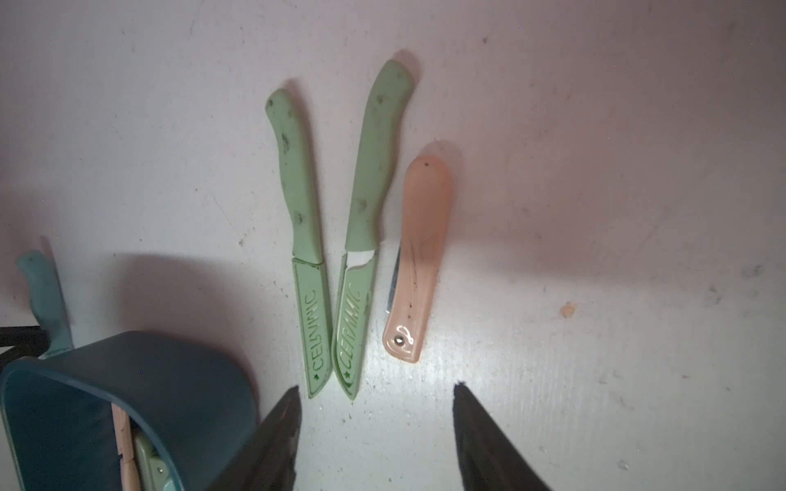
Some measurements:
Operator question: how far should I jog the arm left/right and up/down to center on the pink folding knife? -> 0.018 m to the right and 0.021 m up.
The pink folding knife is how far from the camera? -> 0.140 m.
